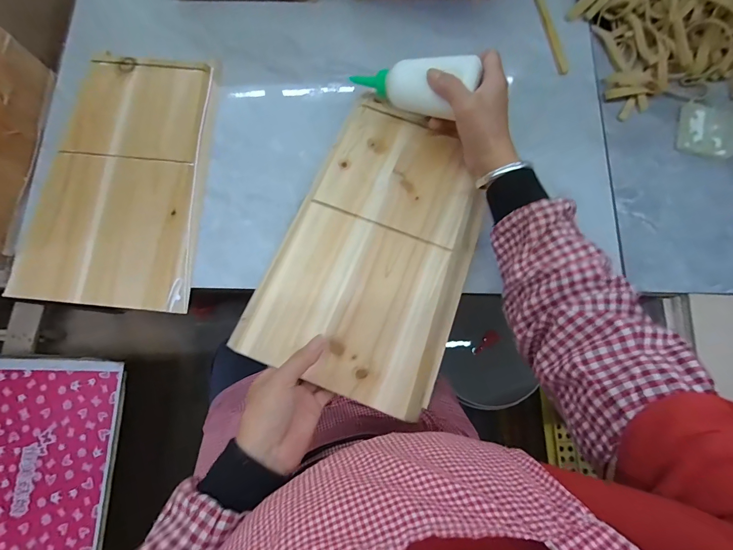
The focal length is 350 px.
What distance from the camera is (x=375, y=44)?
1.741ft

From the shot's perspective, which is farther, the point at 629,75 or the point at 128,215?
the point at 629,75

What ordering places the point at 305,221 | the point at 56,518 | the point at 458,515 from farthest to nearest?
the point at 56,518
the point at 305,221
the point at 458,515

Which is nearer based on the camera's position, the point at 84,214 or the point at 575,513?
the point at 575,513

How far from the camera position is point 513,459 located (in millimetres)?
244

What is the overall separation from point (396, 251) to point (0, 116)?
547 mm

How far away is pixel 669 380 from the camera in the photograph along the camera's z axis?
0.781 ft

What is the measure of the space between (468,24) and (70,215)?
0.626m

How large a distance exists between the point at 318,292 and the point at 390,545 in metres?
0.277

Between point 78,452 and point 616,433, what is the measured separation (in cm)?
87.8

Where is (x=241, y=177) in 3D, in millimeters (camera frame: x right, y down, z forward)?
(-173, -135, 487)

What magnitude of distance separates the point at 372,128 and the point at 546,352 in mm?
334

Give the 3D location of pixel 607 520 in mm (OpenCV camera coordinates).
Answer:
(124, 126, 181)

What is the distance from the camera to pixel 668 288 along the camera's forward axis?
1.493 feet

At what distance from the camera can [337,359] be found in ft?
1.316

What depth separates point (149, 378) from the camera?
1.027m

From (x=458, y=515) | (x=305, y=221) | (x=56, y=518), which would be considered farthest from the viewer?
(x=56, y=518)

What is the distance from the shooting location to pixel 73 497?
66.3 centimetres

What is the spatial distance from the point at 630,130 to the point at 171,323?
1.270 m

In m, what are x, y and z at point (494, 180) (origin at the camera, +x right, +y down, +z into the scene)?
(0.139, -0.103, 0.385)

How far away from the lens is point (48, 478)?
66.7 centimetres

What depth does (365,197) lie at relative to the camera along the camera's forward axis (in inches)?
17.36
